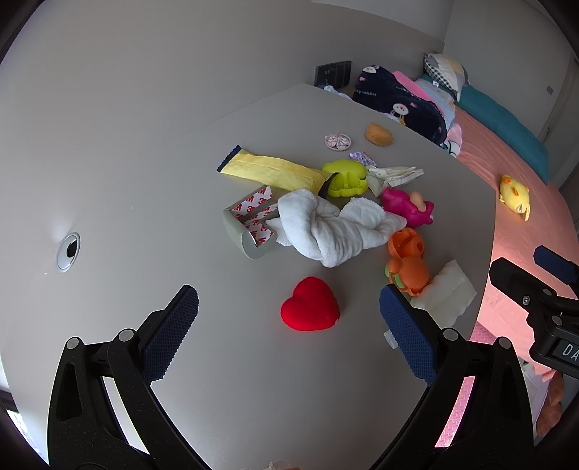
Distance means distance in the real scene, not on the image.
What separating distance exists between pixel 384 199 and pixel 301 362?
0.187 m

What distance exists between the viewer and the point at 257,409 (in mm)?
140

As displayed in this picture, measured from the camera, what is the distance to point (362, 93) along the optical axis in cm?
53.2

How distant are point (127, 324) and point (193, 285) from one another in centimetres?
9.0

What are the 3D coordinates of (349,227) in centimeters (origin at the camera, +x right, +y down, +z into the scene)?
(5.1, -0.3, 19.0)

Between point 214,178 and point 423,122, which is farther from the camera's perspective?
point 423,122

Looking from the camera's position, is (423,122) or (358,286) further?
(423,122)

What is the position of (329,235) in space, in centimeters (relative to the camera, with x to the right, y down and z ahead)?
(3.1, 0.5, 17.7)

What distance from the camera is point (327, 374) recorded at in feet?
0.523

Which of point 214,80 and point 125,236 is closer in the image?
point 125,236

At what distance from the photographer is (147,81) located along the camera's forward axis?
0.214 m

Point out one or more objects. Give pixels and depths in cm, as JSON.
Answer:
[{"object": "rumpled white towel", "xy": [331, 232], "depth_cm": 18.0}, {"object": "grey table", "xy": [152, 174], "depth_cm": 27.8}, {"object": "lime-green toy", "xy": [346, 178], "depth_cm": 24.3}, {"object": "yellow wrapper", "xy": [270, 172], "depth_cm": 24.6}, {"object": "red heart", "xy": [310, 305], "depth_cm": 17.0}]

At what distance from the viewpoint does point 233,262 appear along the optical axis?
21.2 cm

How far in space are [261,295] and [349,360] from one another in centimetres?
9.9

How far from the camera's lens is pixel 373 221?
19.9cm

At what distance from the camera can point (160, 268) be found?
0.670 feet

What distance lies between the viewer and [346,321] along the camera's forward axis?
18.5 centimetres

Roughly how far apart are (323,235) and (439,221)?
0.183 meters
